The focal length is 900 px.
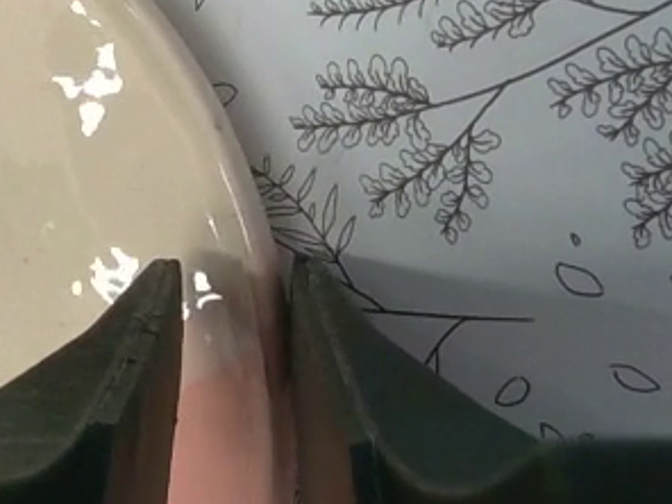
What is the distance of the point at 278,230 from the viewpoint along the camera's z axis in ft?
0.509

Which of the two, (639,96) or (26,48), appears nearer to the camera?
(639,96)

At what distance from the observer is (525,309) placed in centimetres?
13.6

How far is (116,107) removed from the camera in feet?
0.528

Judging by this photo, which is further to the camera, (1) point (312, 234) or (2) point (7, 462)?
(1) point (312, 234)

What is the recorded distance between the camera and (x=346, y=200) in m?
0.147

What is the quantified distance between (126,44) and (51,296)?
0.183 feet

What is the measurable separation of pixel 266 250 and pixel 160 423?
1.83 inches

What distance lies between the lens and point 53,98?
16.9 cm

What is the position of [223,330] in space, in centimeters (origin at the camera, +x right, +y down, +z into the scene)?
(-2.0, 1.4, 15.7)

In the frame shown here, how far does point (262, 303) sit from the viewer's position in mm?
152

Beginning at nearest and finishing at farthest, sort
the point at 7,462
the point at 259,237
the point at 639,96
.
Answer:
1. the point at 7,462
2. the point at 639,96
3. the point at 259,237

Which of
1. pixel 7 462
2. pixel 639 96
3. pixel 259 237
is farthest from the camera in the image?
pixel 259 237

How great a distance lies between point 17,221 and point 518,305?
0.341 ft

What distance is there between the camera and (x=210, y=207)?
0.501 feet

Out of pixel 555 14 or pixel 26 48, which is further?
pixel 26 48

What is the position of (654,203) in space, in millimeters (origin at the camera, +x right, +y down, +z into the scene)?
(42, -7, 123)

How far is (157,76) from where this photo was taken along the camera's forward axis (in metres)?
0.154

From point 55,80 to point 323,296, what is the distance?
7.9cm

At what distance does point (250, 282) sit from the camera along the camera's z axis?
0.497 feet

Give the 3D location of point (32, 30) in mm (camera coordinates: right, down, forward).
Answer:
(-60, -44, 169)

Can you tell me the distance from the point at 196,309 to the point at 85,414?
0.252 ft

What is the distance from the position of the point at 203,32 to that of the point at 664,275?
84mm
